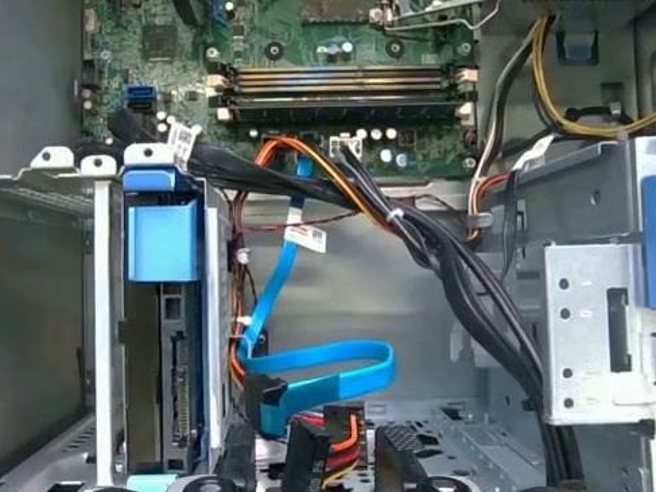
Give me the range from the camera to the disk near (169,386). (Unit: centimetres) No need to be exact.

18

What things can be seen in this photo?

A green circuit board, memory slots, several cables, metal brackets and a drive bay inside a computer case.

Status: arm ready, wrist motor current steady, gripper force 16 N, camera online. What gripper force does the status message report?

16 N.

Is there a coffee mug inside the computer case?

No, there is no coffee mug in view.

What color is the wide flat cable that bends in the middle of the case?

Bright blue.

